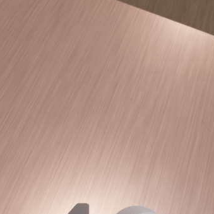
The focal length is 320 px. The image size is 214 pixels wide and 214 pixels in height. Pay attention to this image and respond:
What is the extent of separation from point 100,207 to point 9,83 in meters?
0.18

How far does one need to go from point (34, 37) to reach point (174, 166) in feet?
0.78

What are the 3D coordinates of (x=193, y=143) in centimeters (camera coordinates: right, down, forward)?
(10.2, 4.3, 37.1)

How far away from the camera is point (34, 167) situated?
33.8cm

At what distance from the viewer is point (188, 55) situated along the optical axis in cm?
42.7

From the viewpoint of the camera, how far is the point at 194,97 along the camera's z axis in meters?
0.40

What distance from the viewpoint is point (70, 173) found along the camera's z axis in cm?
33.9

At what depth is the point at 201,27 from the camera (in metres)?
1.30

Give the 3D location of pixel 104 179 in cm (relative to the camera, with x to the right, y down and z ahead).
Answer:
(-0.2, 7.7, 34.1)

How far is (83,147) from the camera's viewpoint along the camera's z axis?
0.35 metres

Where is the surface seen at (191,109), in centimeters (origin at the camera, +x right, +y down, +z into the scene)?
(10.5, 0.2, 39.1)

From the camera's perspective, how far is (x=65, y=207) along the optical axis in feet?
1.06

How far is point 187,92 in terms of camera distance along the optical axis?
15.79 inches

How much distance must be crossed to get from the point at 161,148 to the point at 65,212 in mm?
128

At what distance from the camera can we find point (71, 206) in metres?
0.33
